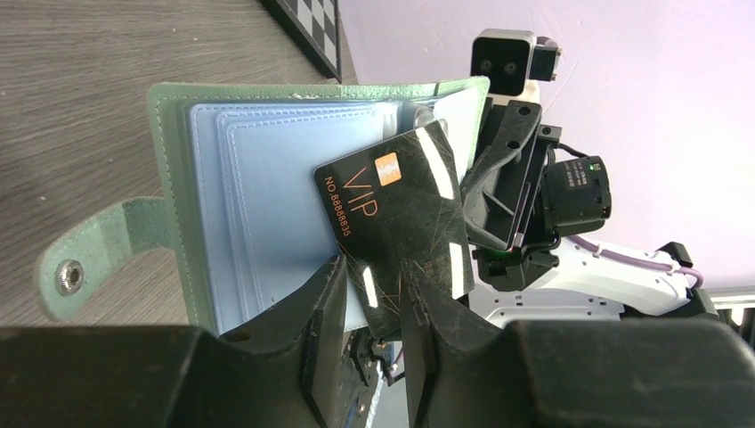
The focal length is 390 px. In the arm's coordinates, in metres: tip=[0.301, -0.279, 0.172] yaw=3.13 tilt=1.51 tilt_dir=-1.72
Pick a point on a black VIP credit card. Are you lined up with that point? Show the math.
Black VIP credit card: pixel (401, 214)
Where the gripper would land, going straight down: (87, 307)
Offset right in the picture ≈ -0.008 m, after correcting for the viewing angle (in raw pixels, the point is right of the landing spot)
Offset up in the picture ≈ 0.014 m
Picture right, in the arm's axes = (cos(yaw), sin(yaw)) = (cos(3.13), sin(3.13)) = (-1.000, 0.012)
Picture up, in the arm's axes = (-sin(yaw), cos(yaw)) = (-0.012, -1.000)
Move = offset right × picture right + offset up × picture up = -0.008 × (-1.000, 0.012) + 0.014 × (-0.012, -1.000) = (0.008, -0.014) m
Target = tip + move = (0.301, -0.279) + (0.008, -0.014) = (0.309, -0.293) m
Distance to move = √(0.008² + (-0.014)²) = 0.016 m
Lined up (within 0.02 m)? 0.016 < 0.02, so yes
